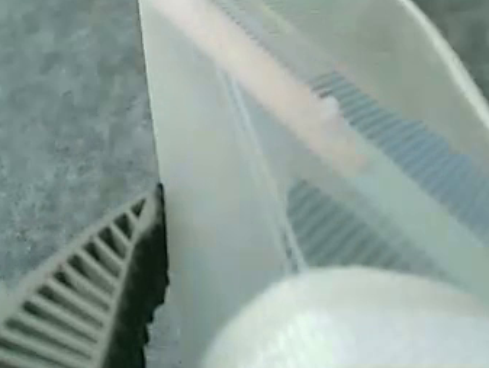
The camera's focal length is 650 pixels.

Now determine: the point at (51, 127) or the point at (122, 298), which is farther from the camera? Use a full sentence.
Of the point at (51, 127) and the point at (122, 298), the camera is farther from the point at (51, 127).
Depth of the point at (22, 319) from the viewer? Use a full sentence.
In this image, the depth of the point at (22, 319) is roughly 90 mm.
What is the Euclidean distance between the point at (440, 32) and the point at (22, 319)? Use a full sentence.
Measured point to point, the point at (440, 32) and the point at (22, 319) are 216 mm apart.
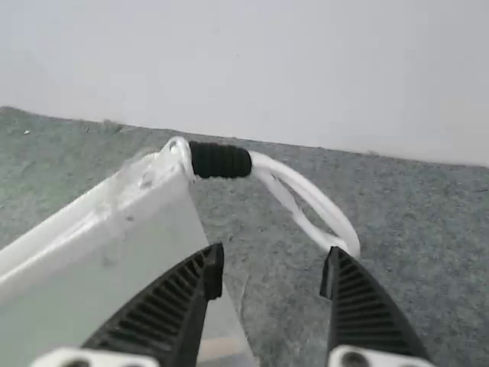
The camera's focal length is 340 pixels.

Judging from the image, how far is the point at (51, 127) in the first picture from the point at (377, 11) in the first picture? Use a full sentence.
The distance of the point at (51, 127) in the first picture from the point at (377, 11) in the first picture is about 140 mm.
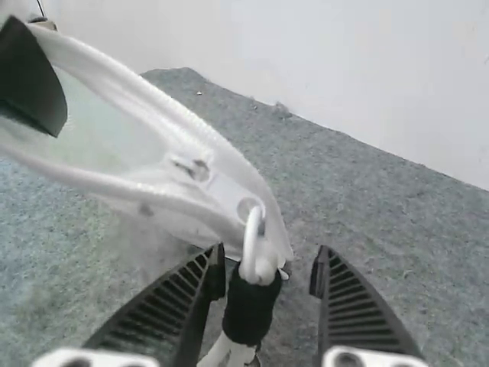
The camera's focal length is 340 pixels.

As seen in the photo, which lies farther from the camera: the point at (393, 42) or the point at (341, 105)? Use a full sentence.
Looking at the point at (393, 42) and the point at (341, 105), the one further back is the point at (341, 105).
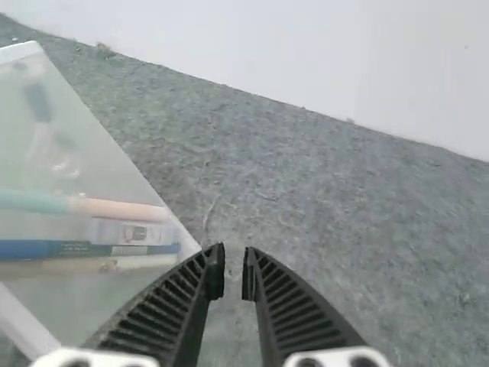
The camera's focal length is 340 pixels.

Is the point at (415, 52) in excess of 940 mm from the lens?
no
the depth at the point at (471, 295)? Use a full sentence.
The scene depth at the point at (471, 295) is 290 mm.
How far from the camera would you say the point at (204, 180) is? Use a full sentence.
Measured from the camera, the point at (204, 180) is 358 mm away.
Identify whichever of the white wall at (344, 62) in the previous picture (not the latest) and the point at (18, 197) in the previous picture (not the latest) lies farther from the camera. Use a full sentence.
Depth comparison of the white wall at (344, 62) in the previous picture (not the latest) and the point at (18, 197) in the previous picture (not the latest): the farther is the white wall at (344, 62) in the previous picture (not the latest).
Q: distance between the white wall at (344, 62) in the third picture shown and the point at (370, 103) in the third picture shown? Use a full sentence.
The straight-line distance between the white wall at (344, 62) in the third picture shown and the point at (370, 103) in the third picture shown is 58 mm.
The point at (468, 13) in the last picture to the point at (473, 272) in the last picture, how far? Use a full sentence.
Going straight from the point at (468, 13) in the last picture to the point at (473, 272) in the last picture covers 255 mm.
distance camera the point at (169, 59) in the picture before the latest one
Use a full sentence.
The point at (169, 59) in the picture before the latest one appears at a camera distance of 623 mm.
